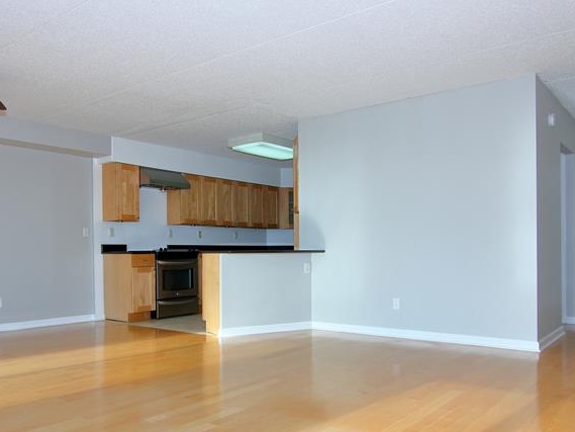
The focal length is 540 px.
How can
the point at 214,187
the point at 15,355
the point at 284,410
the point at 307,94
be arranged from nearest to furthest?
the point at 284,410 < the point at 15,355 < the point at 307,94 < the point at 214,187

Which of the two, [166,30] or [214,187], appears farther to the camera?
[214,187]

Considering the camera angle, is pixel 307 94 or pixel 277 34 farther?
pixel 307 94

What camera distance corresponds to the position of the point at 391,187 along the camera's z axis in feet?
18.8

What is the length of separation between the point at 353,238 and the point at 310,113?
4.85ft

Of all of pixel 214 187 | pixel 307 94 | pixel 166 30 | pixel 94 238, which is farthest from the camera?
pixel 214 187

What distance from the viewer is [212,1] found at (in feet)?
11.0

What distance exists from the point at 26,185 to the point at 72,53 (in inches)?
114

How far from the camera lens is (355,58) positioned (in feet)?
14.4

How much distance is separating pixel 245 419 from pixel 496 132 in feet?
11.8

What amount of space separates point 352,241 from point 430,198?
0.98m

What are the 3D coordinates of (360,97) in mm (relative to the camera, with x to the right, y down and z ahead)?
(712, -1174, 5550)

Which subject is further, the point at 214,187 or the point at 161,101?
the point at 214,187

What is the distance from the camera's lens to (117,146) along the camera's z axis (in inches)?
283

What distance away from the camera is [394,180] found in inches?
225

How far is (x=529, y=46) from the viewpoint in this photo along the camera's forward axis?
424cm

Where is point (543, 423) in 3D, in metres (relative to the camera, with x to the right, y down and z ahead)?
(1.33, 1.09, 2.87)

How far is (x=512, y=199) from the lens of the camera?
16.4 ft

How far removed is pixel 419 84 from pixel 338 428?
3455mm

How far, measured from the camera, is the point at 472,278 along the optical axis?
204 inches

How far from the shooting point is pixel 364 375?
12.7 feet

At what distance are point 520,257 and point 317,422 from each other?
295 centimetres

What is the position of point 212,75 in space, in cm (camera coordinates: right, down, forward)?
(-67, -122, 476)
